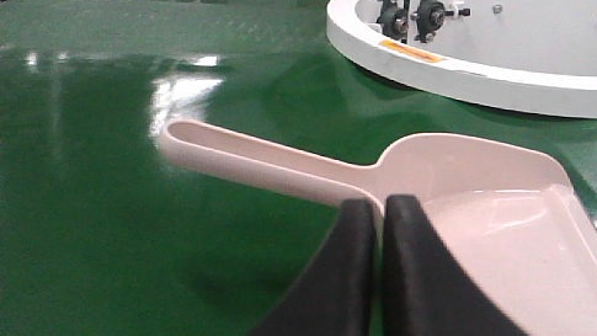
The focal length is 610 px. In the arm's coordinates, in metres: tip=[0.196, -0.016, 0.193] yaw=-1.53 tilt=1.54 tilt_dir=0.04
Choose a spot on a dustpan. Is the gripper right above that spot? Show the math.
Dustpan: pixel (517, 236)
Where the gripper would land: below the image
Gap right in the image ≈ 0.109 m
Gap up in the image ≈ 0.243 m
Image right, in the arm's axes = (cos(yaw), sin(yaw)) = (cos(-1.53), sin(-1.53)) = (0.041, -0.999)
Image up, in the arm's axes = (-sin(yaw), cos(yaw)) = (0.999, 0.041)
Move = gap right * image right + gap up * image up = 0.109 * (0.041, -0.999) + 0.243 * (0.999, 0.041) = (0.247, -0.099) m
Goal = tip + move = (0.196, -0.016) + (0.247, -0.099) = (0.443, -0.115) m
Length of the move = sqrt(0.247^2 + (-0.099)^2) = 0.266 m
Lined up (within 0.02 m)? 0.266 >= 0.02, so no
